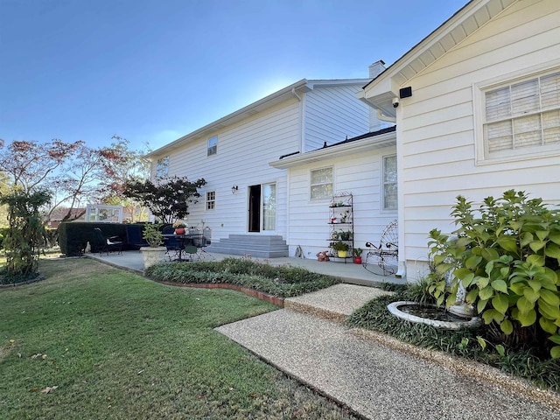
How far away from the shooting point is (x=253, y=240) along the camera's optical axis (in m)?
9.05

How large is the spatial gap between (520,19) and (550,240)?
352 centimetres

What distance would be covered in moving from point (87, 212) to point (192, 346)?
15.0m

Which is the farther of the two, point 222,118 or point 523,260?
point 222,118

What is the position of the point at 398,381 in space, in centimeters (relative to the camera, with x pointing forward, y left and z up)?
(198, -87, -126)

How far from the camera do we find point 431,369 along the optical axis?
212 cm

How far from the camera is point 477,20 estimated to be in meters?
3.82

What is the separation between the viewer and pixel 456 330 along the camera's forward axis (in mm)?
2469

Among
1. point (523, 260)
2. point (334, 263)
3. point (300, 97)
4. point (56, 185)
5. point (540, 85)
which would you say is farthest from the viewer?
point (56, 185)

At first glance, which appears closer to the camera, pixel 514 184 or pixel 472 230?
pixel 472 230

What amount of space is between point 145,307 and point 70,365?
150cm

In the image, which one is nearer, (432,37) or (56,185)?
(432,37)

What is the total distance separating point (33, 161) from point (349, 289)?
65.2 ft

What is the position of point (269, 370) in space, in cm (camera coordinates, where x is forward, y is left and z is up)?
(220, 8, -131)

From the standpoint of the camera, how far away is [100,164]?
59.1 feet

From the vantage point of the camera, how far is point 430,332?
2459 millimetres

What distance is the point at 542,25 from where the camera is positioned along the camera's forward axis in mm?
3461

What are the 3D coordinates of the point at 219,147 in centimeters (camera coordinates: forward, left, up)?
(1184, 267, 275)

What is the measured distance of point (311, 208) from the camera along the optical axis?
7938 millimetres

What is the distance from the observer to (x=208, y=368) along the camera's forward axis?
2.21m

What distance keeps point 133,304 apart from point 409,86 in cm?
557

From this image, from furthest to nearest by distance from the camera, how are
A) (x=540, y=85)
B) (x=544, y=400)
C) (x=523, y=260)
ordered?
(x=540, y=85)
(x=523, y=260)
(x=544, y=400)

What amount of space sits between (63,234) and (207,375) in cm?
1159
